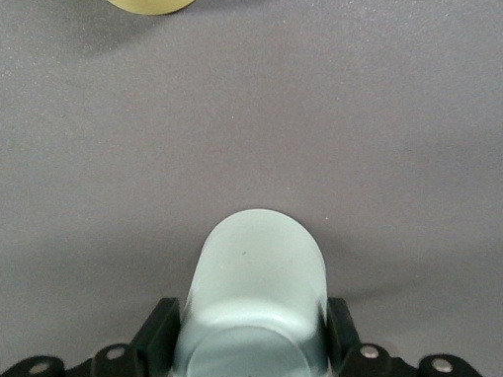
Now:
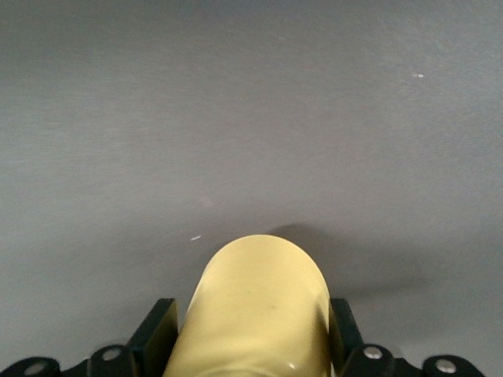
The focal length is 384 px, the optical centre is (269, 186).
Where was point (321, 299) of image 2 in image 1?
moved
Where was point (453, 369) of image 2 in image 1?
on the gripper
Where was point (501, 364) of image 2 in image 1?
[359, 39]
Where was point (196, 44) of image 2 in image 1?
out of view
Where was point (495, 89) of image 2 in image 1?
out of view
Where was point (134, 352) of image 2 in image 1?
on the gripper
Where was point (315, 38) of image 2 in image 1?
out of view
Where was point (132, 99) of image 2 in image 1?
out of view
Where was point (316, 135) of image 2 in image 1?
out of view
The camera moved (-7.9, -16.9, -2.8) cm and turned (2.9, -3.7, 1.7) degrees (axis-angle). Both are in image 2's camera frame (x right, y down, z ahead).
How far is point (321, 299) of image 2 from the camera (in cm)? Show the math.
In image 1: it moved, so can't triangulate
Depth by eye ≈ 15.1 cm
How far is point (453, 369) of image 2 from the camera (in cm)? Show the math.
In image 1: it moves with the camera, so can't triangulate
Depth by eye ≈ 10.1 cm
